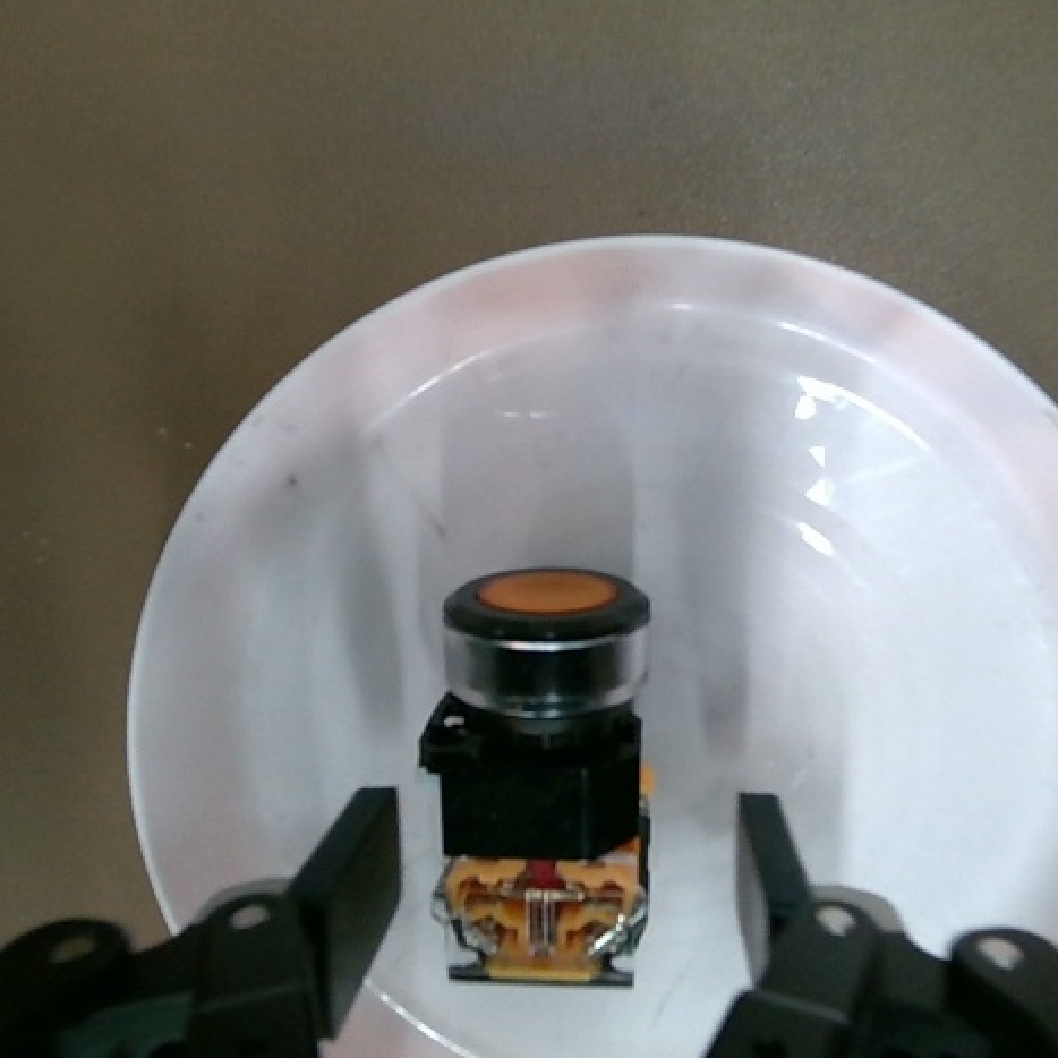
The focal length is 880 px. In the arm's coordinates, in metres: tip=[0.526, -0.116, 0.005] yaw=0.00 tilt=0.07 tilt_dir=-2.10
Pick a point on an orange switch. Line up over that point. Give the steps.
Orange switch: at (542, 751)
Where the gripper would land: (573, 836)
Offset right in the picture ≈ -0.004 m
Offset up in the picture ≈ 0.024 m
Picture right, in the arm's axes = (cos(yaw), sin(yaw)) = (cos(0.00), sin(0.00)) = (1.000, 0.000)
Picture up, in the arm's axes = (-sin(yaw), cos(yaw)) = (0.000, 1.000)
Move = offset right × picture right + offset up × picture up = -0.004 × (1.000, 0.000) + 0.024 × (0.000, 1.000) = (-0.004, 0.024) m
Goal = tip + move = (0.526, -0.116) + (-0.004, 0.024) = (0.522, -0.092) m
Distance to move = √((-0.004)² + 0.024²) = 0.024 m
Lined up already (within 0.02 m)? 0.024 ≥ 0.02, so no
